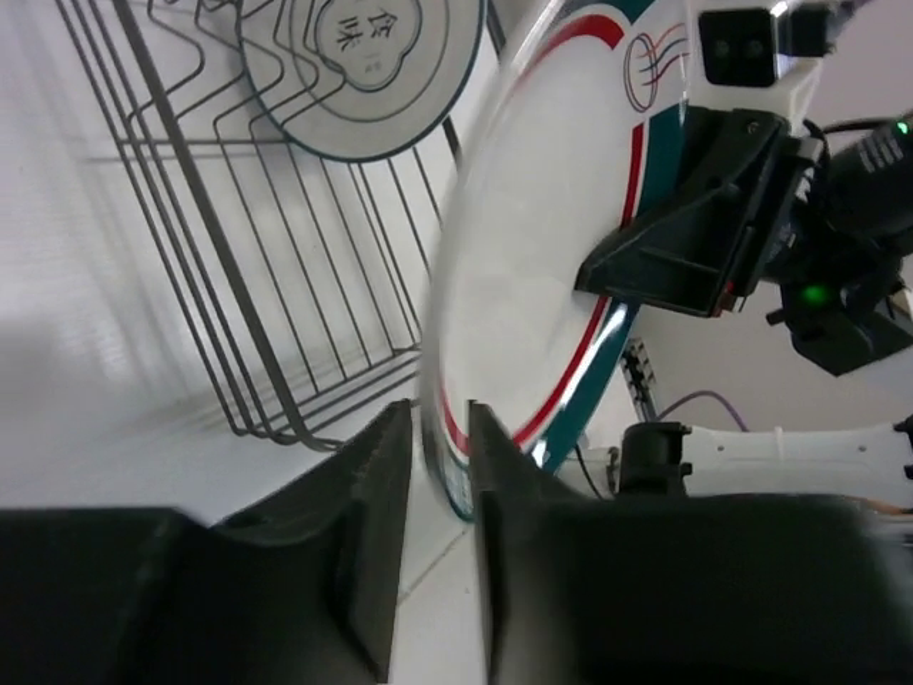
Question: To be horizontally centred in the wrist-camera photo, does the dish rack at (x=293, y=253) need to move right or left?
Answer: Right.

Question: Which side should the gripper move toward to decrease its distance from the plate at (x=357, y=77)?
Answer: Left.

Question: With the dish rack at (x=293, y=253) as the reference, is the plate at (x=357, y=77) down or up on screen?
Answer: Up.

